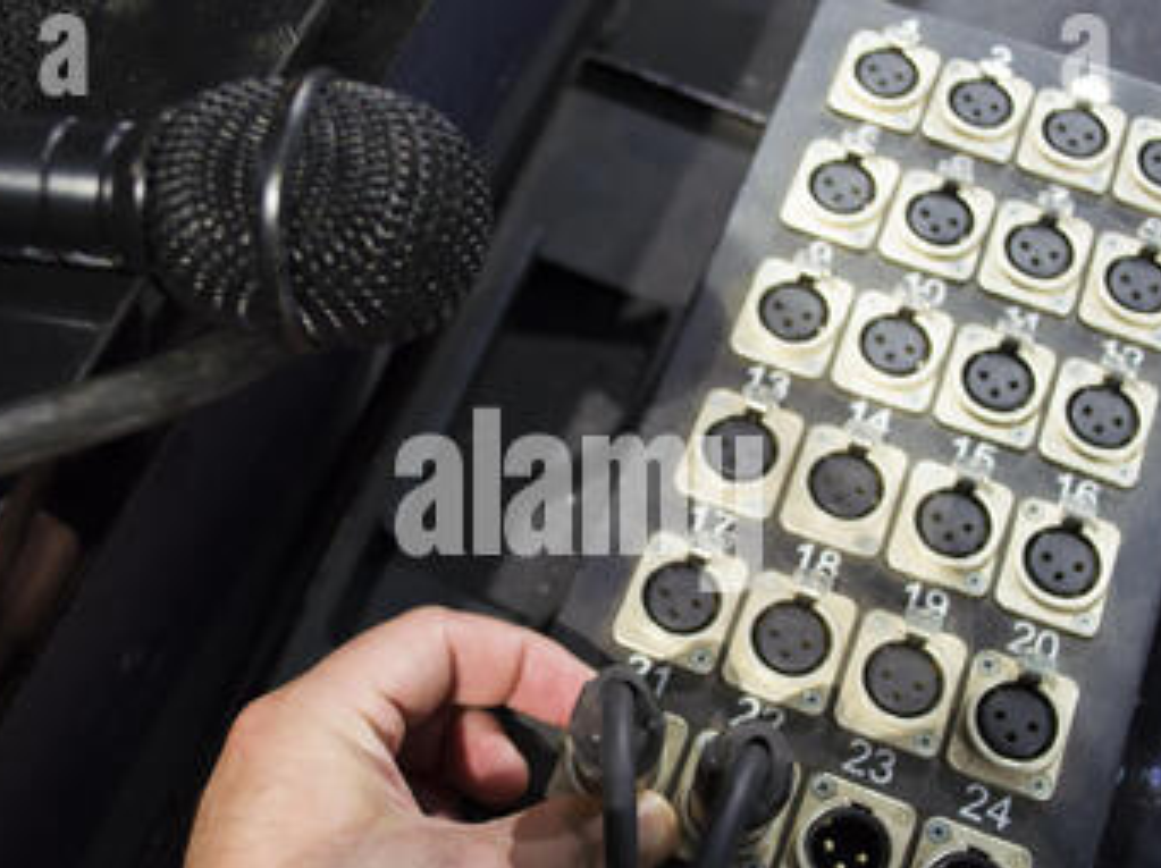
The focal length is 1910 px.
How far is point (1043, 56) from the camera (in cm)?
50.8
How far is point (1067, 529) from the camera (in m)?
0.461
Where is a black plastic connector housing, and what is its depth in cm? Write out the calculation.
Pixel: (597, 723)
Edge pixels: (587, 788), (638, 675)
Size in the image = sqrt((638 - 587)**2 + (788 - 675)**2) = 124 px
Real size ~ 2.7 cm
Depth = focal length * real size / size in the image = 1910 * 2.7 / 124 = 41.6 cm
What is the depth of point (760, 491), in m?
0.462
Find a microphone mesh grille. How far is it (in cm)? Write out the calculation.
Pixel: (335, 212)
Edge pixels: (148, 185), (485, 236)
Size in the image = sqrt((485 - 148)**2 + (236 - 185)**2) = 341 px
Real size ~ 6.9 cm
Depth = focal length * real size / size in the image = 1910 * 6.9 / 341 = 38.6 cm
